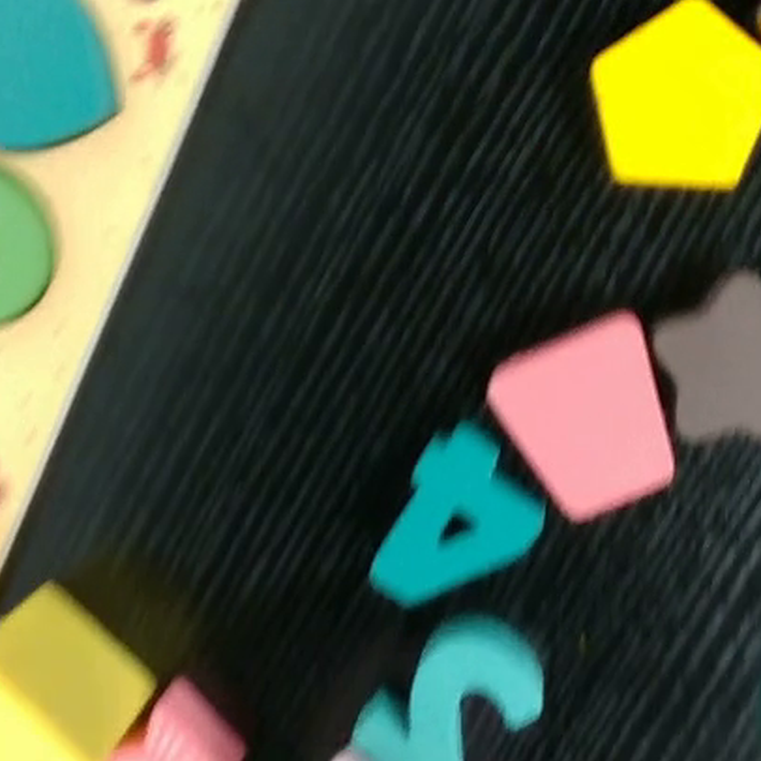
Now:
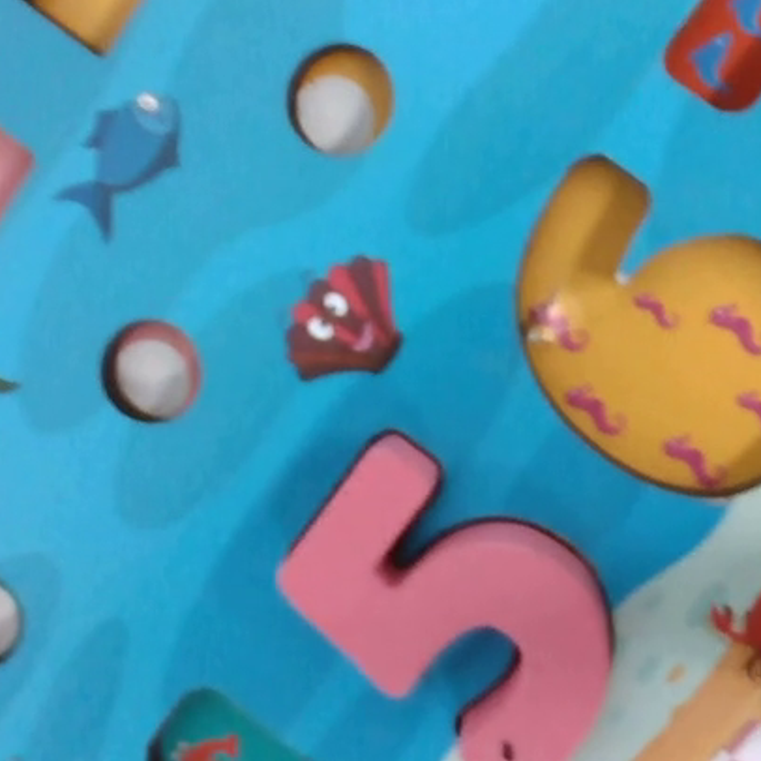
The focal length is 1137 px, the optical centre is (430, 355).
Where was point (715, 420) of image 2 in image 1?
out of view
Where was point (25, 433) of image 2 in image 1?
out of view
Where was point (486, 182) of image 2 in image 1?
out of view
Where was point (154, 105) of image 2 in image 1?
out of view
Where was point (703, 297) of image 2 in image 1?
out of view
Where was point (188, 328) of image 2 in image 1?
out of view
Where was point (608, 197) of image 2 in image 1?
out of view
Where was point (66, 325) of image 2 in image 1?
out of view
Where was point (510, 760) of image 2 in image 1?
out of view
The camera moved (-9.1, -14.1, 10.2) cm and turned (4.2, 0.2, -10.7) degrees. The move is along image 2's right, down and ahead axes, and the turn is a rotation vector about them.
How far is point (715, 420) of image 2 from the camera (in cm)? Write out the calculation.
Same point in image 1: out of view, so can't triangulate
Depth ≈ 12.9 cm
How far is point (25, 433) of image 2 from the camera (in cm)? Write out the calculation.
Same point in image 1: out of view, so can't triangulate
Depth ≈ 13.8 cm
